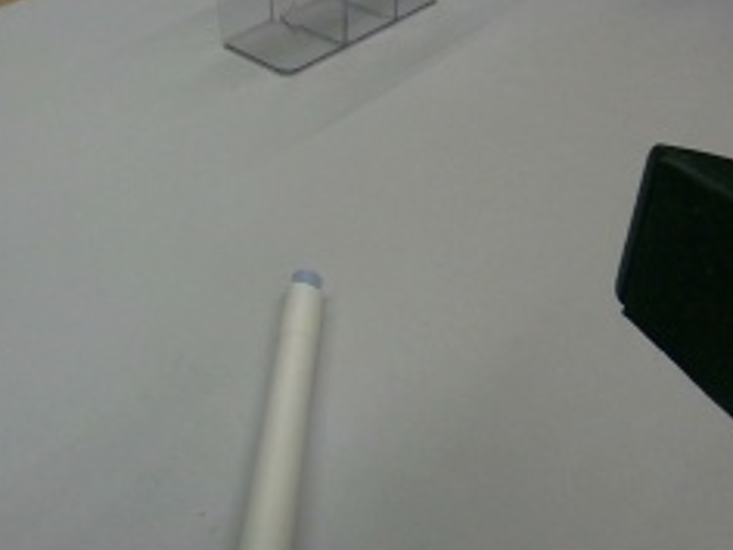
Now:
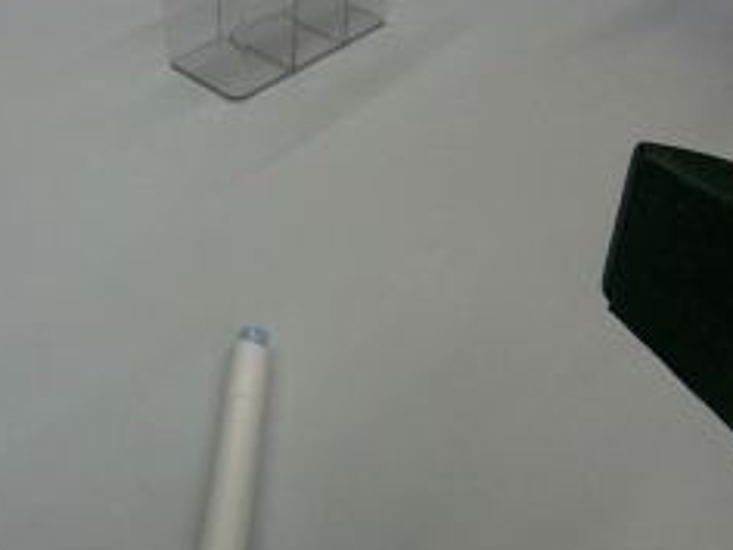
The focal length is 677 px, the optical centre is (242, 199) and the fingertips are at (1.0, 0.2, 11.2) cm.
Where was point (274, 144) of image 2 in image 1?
[325, 114]
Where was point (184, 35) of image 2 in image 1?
[236, 18]
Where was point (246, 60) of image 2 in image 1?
[298, 37]
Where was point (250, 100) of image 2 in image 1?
[300, 75]
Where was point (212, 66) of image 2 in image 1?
[264, 44]
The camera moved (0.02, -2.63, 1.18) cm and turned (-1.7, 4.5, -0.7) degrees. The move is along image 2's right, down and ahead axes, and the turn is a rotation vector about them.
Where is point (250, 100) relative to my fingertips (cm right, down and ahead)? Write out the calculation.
Match in image 1: (300, 75)
Lens distortion: small
Without the rotation = (300, 75) rotated by (1.7, -4.5, 0.7) degrees = (249, 55)
Shift in y = 55 - 100 = -45 px
Pixels from centre = 55 - 199 = -144 px
Depth = (focal length · move down - pixels from centre · move ahead) / shift = (677 · (-2.63) - (-144) · 1.18) / (-45) = (-1780.51 - (-169.92)) / (-45) = -1610.59 / (-45) = 35.8 cm
Right of the camera = (x - centre x) · depth / focal length = (250 - 242) · 35.8 / 677 = 0.4 cm
Down from the camera = (y - centre y) · depth / focal length = (100 - 199) · 35.8 / 677 = -5.2 cm
Offset = (right, down, depth) - fingertips = (0.4, -5.2, 35.8) - (1.0, 0.2, 11.2) = (-0.6, -5.4, 24.6) cm
If I closed now, would that point be between the fingertips? no
